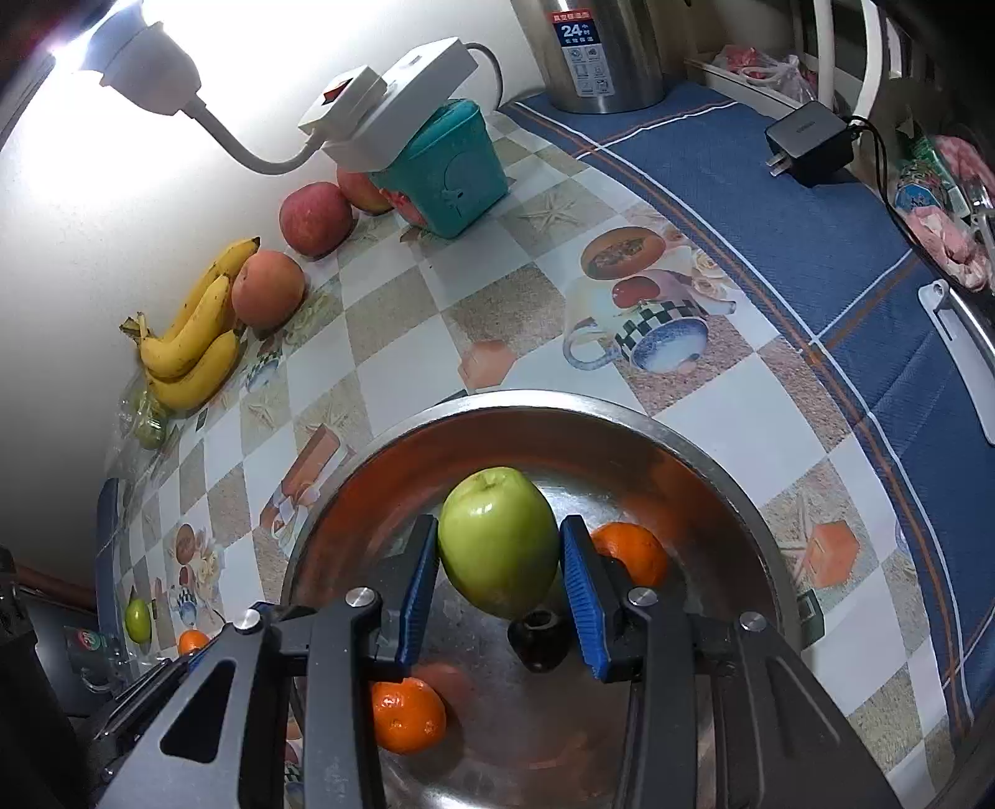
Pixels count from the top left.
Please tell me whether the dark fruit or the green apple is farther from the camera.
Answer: the dark fruit
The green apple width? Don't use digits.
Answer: four centimetres
